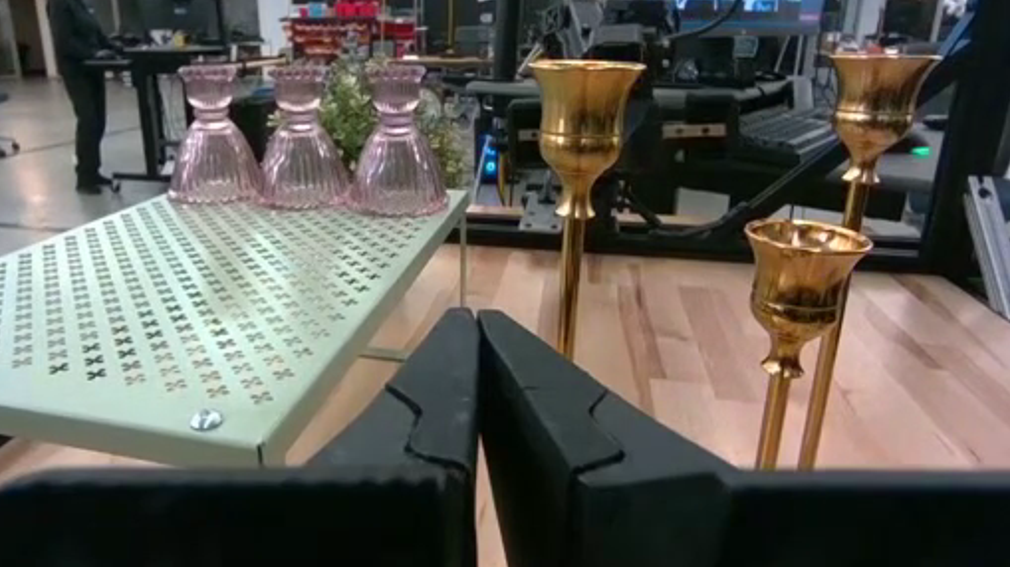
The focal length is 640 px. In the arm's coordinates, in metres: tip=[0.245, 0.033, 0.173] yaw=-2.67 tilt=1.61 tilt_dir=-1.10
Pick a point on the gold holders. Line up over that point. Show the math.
Gold holders: at (584, 139)
Where the gripper would land: below the image
Gap right in the image ≈ 0.036 m
Gap up in the image ≈ 0.082 m
Image right, in the arm's axes = (cos(yaw), sin(yaw)) = (cos(-2.67), sin(-2.67)) = (-0.891, -0.454)
Image up, in the arm's axes = (-sin(yaw), cos(yaw)) = (0.454, -0.891)
Move = gap right × image right + gap up × image up = 0.036 × (-0.891, -0.454) + 0.082 × (0.454, -0.891) = (0.005, -0.089) m
Target = tip + move = (0.245, 0.033) + (0.005, -0.089) = (0.250, -0.056) m
Length of the move = √(0.005² + (-0.089)²) = 0.089 m
Lined up before moving (within 0.02 m)? 0.089 ≥ 0.02, so no
